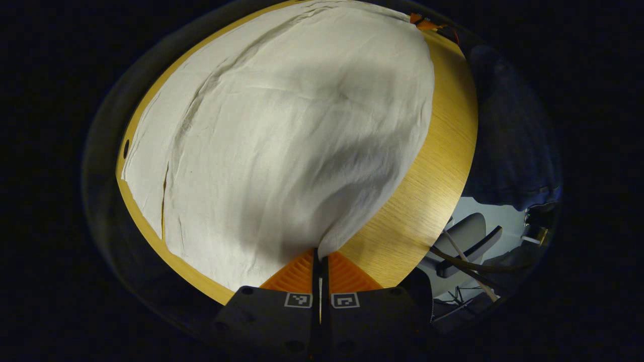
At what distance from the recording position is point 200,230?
0.139 meters

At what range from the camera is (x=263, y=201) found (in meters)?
0.133

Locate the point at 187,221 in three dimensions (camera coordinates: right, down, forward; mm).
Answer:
(-163, 53, 140)

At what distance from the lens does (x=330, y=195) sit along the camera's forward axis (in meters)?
0.128

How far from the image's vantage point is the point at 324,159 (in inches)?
5.02

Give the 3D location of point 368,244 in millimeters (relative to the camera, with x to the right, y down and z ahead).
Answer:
(40, 60, 128)

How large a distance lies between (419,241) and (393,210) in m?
0.049

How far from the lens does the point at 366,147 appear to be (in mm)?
123

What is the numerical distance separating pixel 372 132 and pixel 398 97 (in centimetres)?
5.1

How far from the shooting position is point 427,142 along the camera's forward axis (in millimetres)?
117

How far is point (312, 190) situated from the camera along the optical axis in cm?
12.9

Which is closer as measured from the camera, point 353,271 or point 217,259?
point 353,271

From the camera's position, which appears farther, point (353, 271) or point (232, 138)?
point (232, 138)

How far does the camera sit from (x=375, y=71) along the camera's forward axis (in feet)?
0.382

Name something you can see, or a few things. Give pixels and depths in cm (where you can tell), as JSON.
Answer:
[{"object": "trousers", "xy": [281, 141], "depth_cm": 12.8}, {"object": "wooden table", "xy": [432, 166], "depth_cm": 11.8}, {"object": "grey office chair", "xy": [465, 242]}]

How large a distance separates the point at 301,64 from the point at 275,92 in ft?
0.162

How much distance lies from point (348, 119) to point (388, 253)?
0.139 m

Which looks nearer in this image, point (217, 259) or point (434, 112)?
point (434, 112)
